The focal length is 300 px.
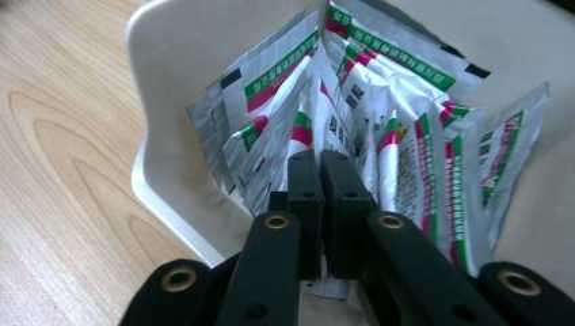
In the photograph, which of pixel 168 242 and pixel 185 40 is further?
pixel 168 242

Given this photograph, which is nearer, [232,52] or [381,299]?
[381,299]

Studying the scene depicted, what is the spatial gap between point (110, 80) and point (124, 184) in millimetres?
82

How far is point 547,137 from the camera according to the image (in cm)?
13.1

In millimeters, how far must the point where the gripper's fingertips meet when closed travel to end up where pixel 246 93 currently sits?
43

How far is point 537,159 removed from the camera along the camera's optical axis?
0.129 metres

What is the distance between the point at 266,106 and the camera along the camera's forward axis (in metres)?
0.115

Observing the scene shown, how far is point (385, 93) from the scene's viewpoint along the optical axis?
0.459 feet

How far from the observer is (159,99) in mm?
102

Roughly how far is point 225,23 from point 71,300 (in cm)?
14.3

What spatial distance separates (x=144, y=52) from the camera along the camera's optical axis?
0.086 m

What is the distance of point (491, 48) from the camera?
0.449ft

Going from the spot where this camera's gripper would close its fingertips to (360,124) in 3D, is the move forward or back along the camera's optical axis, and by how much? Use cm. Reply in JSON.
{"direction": "forward", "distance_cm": 2.3}

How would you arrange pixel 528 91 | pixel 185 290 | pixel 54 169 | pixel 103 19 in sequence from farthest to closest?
pixel 103 19 > pixel 54 169 > pixel 528 91 > pixel 185 290

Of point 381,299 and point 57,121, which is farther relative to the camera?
point 57,121

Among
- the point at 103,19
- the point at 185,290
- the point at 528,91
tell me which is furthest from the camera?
the point at 103,19

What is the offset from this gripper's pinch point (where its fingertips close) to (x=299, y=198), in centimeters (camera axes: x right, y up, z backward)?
(-0.6, -0.3, 3.4)

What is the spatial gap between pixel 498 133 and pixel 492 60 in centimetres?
3.5

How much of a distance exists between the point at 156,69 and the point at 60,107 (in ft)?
0.453

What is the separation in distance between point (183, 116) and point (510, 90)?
15.1 cm

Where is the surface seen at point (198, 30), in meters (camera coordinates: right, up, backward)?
(-0.029, 0.044, -0.097)

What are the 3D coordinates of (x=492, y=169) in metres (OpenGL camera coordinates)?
(0.096, -0.003, -0.136)

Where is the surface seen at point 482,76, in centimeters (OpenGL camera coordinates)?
(9.2, 4.0, -13.7)

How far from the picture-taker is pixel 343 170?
0.093 m

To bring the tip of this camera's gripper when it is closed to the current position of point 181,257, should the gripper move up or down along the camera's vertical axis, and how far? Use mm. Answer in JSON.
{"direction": "down", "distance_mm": 43}

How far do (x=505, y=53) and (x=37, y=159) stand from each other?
0.250 metres

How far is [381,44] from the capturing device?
0.148 metres
